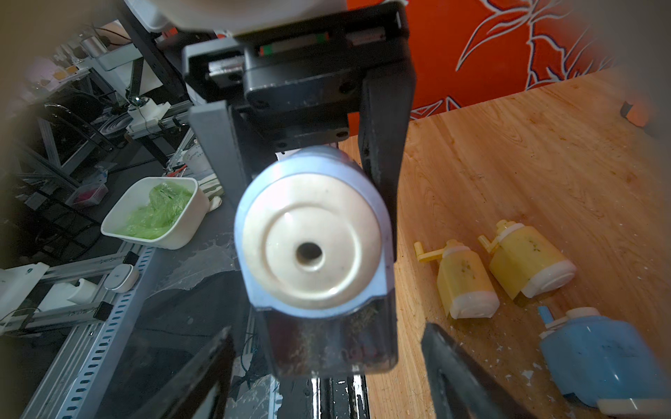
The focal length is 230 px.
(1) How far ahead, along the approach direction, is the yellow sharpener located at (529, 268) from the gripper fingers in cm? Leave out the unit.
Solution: 15.1
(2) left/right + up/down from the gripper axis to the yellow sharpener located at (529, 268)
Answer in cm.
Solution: 23.1 to the right, 9.5 down
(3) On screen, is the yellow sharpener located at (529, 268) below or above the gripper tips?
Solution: above
